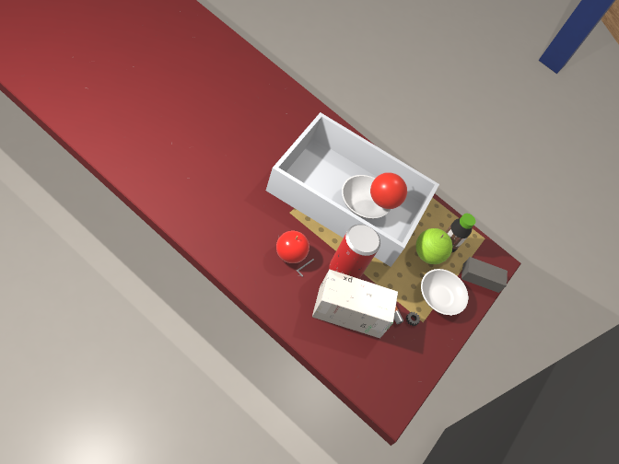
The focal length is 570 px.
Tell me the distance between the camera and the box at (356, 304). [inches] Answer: 39.2 inches
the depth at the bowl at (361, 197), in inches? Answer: 47.9 inches
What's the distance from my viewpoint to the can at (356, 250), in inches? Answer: 39.3 inches
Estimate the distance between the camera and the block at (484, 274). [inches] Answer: 45.3 inches
